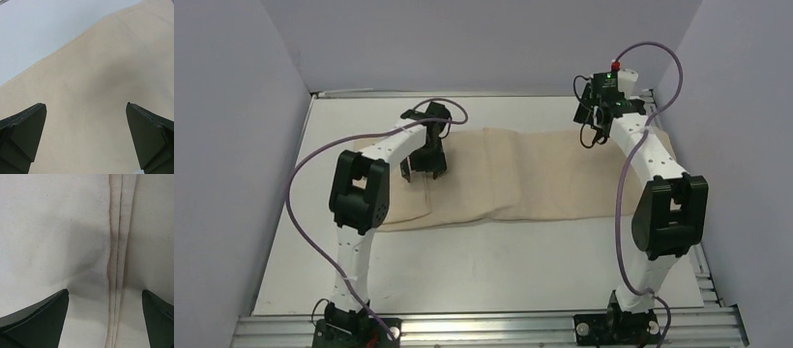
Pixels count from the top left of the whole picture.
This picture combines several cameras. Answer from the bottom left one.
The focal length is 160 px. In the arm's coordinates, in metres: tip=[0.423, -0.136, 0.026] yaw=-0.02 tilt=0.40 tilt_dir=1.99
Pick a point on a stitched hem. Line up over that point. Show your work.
Stitched hem: pixel (116, 276)
Spot straight below the gripper: (107, 288)
Offset right in the image ≈ 0.009 m
Offset up in the image ≈ 0.015 m
Image right, in the arm's axes = (cos(yaw), sin(yaw)) = (cos(-0.02), sin(-0.02)) = (1.000, -0.020)
Image up, in the arm's axes = (-sin(yaw), cos(yaw)) = (0.020, 1.000)
Move = offset right × image right + offset up × image up = 0.009 × (1.000, -0.020) + 0.015 × (0.020, 1.000) = (0.009, 0.015) m
Goal = tip + move = (0.423, -0.136) + (0.009, 0.015) = (0.432, -0.121) m
Distance to move = √(0.009² + 0.015²) = 0.017 m
Lined up before the move (within 0.02 m)? 0.017 < 0.02, so yes
